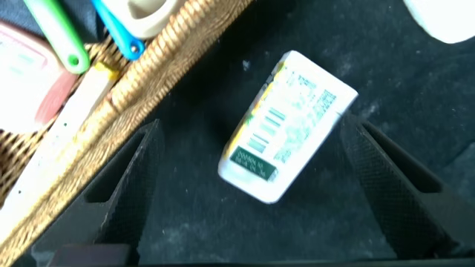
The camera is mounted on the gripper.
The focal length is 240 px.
Report the longest visible dimension of the barcode at column 266, row 130. Answer in a sentence.
From one end to the other, the barcode at column 266, row 130 is roughly 2.4 cm.
How far away from the viewer does the barcode at column 266, row 130 sit? Answer in a sentence.
From where the picture was taken, the barcode at column 266, row 130 is about 12.8 cm away.
